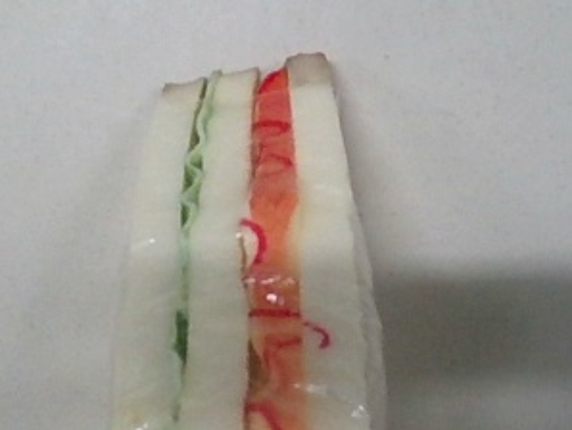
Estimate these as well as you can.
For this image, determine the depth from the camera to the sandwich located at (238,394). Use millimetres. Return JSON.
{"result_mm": 129}
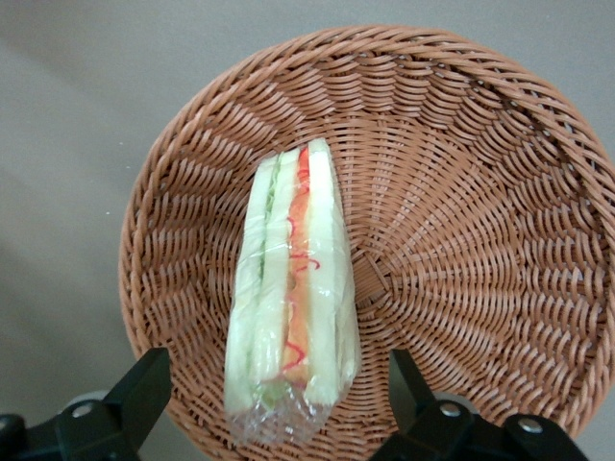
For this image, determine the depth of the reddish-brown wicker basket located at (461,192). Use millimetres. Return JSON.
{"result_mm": 236}
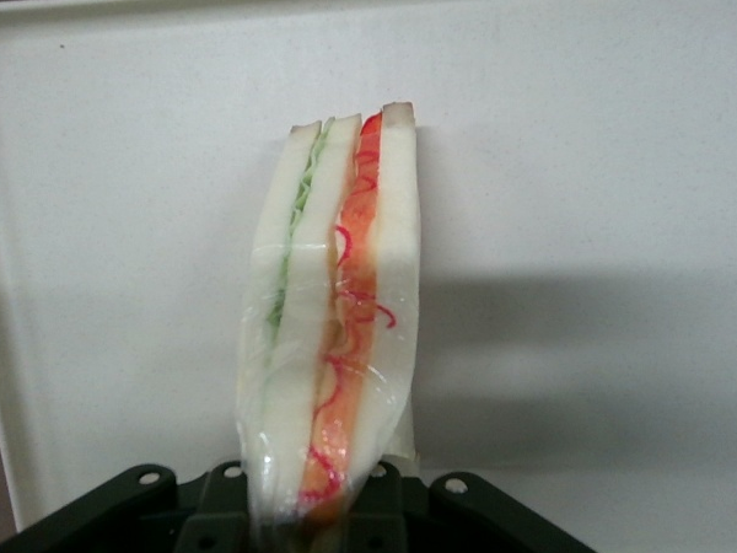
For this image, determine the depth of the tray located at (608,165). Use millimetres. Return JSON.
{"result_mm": 193}
